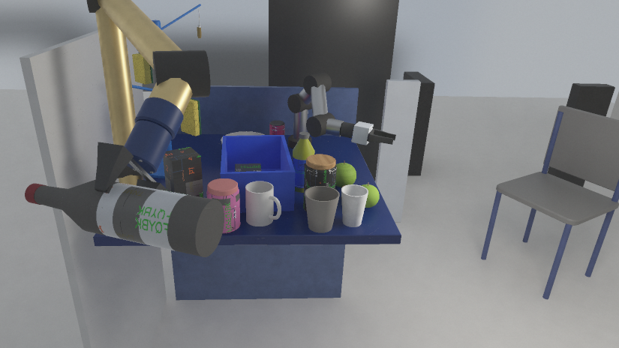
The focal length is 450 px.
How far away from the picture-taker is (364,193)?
1198 millimetres

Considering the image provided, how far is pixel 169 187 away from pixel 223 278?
108.6cm

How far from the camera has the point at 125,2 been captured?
34.94 inches

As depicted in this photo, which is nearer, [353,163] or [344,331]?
[353,163]

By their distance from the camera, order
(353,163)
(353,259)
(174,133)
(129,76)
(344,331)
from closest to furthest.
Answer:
(174,133) < (129,76) < (353,163) < (344,331) < (353,259)

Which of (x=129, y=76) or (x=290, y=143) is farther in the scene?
(x=290, y=143)

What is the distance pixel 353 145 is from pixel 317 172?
23.61 inches

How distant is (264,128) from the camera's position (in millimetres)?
1828

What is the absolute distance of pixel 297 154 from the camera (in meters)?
1.323

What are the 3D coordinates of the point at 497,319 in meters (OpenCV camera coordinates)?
(0.886, 0.683, 2.135)

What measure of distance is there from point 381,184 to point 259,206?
1.734m

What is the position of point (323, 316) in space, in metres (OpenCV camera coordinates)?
(0.066, 0.663, 2.099)

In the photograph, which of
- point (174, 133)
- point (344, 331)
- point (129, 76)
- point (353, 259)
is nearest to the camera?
point (174, 133)

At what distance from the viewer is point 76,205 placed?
23.61 inches

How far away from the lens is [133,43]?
0.815m

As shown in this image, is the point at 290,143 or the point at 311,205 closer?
the point at 311,205

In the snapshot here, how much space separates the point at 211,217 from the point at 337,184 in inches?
32.64

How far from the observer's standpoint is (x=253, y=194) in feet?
3.749

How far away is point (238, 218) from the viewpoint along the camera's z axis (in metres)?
1.151

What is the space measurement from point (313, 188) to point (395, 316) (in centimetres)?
119.3

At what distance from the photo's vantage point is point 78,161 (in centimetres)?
114.7

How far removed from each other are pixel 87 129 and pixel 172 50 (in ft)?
1.989

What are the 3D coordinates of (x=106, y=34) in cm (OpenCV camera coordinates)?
(-45.3, -31.3, 99.4)
